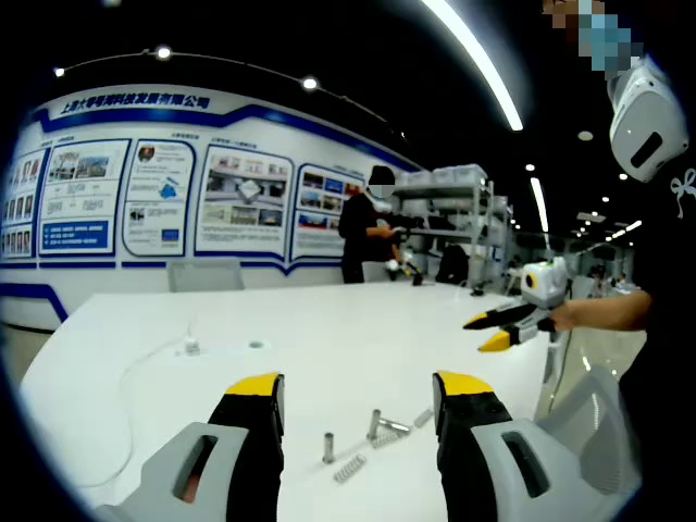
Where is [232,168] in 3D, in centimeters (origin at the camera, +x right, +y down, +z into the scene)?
(-117.5, -94.3, 183.4)

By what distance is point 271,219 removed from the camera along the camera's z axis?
220.2cm

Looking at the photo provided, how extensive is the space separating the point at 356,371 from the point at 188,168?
7.132 feet

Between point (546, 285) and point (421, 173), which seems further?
point (421, 173)

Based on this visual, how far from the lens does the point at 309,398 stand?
0.360 meters

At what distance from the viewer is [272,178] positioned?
83.65 inches

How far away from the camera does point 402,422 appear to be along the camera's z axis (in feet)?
1.024

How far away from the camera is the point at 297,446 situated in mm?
242

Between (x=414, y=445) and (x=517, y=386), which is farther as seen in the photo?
(x=517, y=386)

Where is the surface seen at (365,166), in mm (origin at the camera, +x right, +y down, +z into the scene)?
(149, -1339, 2892)

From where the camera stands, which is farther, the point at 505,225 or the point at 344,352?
the point at 505,225

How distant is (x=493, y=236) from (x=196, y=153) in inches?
151.86

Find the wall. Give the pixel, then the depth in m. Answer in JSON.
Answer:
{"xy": [298, 161], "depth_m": 2.274}

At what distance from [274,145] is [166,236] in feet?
4.618

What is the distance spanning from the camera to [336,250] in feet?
9.144

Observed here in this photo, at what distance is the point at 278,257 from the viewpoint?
7.631ft

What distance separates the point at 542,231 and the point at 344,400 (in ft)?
19.429

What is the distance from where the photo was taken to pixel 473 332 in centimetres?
74.9
